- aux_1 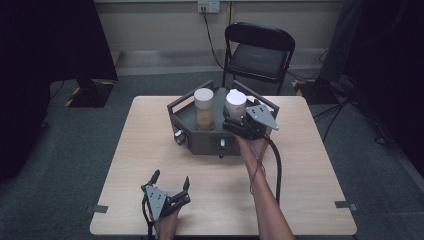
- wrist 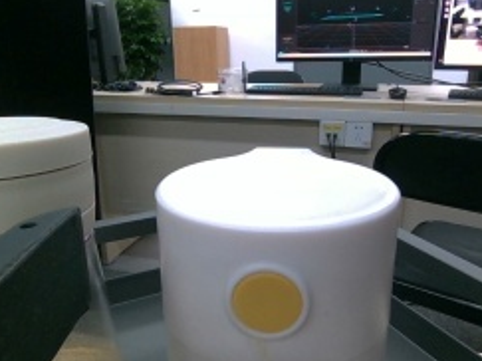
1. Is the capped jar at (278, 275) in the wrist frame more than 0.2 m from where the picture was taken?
No
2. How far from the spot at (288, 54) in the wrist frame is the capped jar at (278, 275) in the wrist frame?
It's about 1.77 m.
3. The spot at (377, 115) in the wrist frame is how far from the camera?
The camera is 1.41 m from the spot at (377, 115) in the wrist frame.
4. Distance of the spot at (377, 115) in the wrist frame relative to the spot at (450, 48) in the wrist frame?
Close to 0.42 m.
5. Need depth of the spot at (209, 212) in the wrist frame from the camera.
Approximately 0.10 m.
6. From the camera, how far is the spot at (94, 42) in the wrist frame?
It's roughly 2.13 m from the lens.
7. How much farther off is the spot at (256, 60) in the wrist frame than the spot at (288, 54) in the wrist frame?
That's about 1.97 m.
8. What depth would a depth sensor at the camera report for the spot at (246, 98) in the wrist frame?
It's 1.53 m away.
